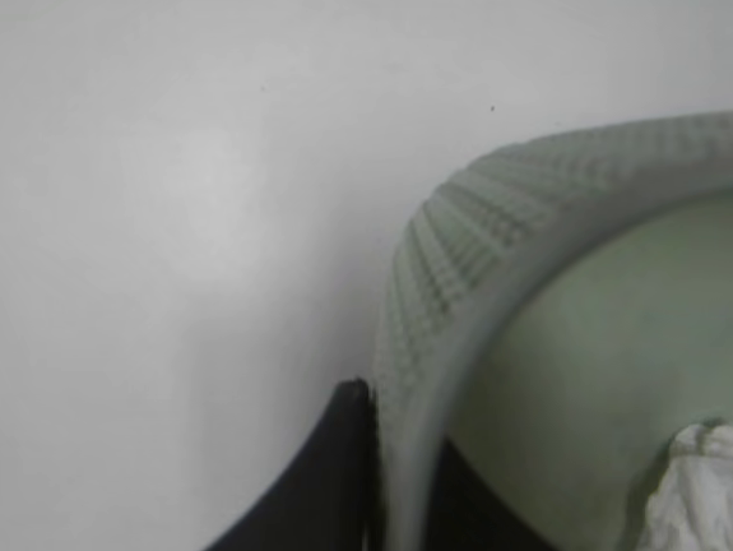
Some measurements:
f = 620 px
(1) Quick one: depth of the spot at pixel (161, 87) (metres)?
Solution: 0.221 metres
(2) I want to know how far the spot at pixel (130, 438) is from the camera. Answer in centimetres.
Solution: 23.2 centimetres
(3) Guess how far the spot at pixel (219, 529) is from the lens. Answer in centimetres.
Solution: 23.8 centimetres
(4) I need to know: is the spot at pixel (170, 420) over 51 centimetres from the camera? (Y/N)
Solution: N
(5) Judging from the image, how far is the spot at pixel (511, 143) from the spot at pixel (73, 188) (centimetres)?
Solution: 15.8 centimetres
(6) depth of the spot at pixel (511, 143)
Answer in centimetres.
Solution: 23.0 centimetres
